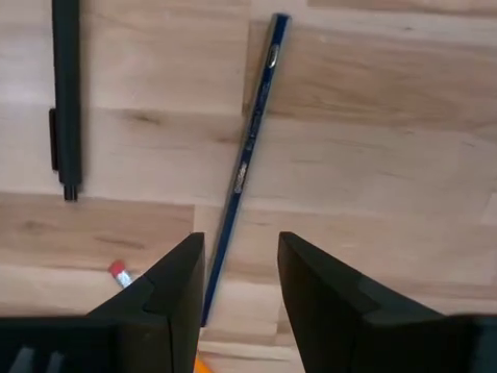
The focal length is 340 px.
fingertip-to-dark blue pencil lateral offset ... 16mm right.
the dark blue pencil approach depth from the fingertips ... 51mm.
Image up/down needed from the tool axis for the dark blue pencil ... Up.
